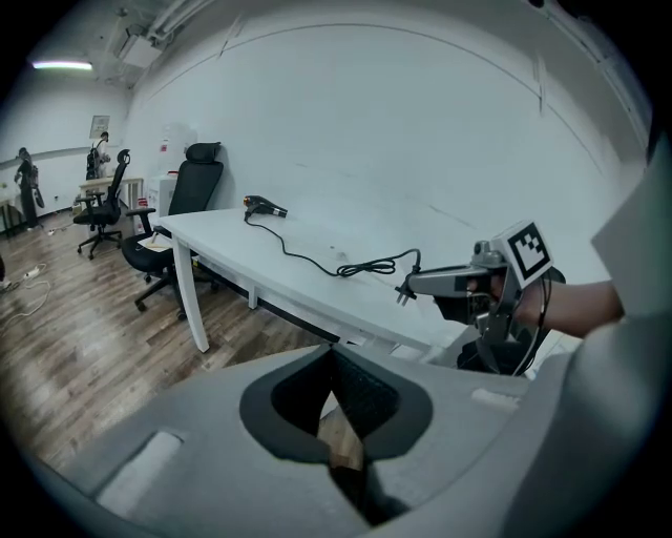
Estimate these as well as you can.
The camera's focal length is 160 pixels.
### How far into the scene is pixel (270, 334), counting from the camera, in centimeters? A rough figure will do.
I'd say 105 centimeters.

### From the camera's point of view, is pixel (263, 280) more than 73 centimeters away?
no

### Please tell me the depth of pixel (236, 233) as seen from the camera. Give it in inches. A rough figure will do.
Estimated at 19 inches.

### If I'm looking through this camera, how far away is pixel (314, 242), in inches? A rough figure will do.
Roughly 21 inches from the viewpoint.

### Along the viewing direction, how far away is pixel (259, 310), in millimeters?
1208 millimeters.

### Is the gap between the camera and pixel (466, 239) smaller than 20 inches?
no

